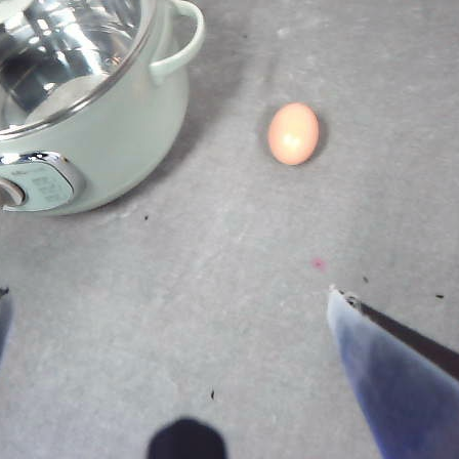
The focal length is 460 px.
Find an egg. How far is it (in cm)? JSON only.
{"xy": [293, 133], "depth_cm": 39.7}
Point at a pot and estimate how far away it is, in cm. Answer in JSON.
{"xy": [66, 120], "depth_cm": 32.7}
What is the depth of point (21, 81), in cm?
48.1
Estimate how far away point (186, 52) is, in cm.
34.8
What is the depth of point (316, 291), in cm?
36.6
